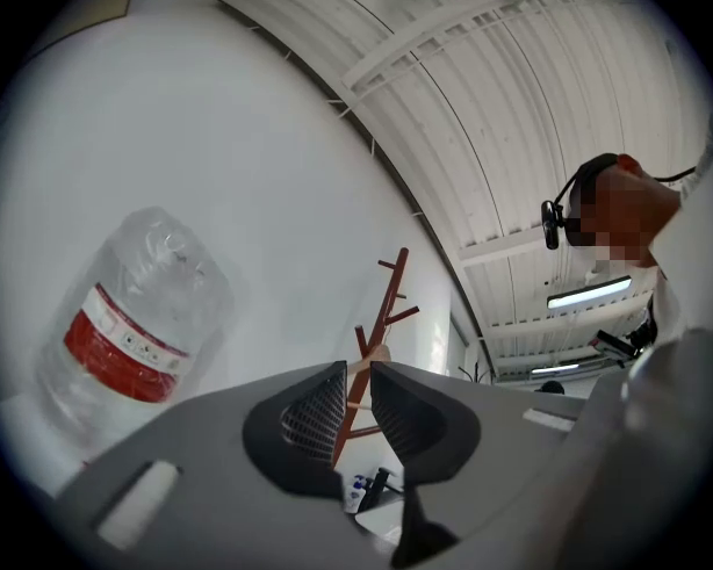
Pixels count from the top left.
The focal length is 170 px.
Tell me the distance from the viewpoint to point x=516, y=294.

Estimated at 177.1cm.

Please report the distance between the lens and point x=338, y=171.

Close to 87.3cm.

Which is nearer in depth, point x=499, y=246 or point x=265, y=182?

Point x=265, y=182 is in front.

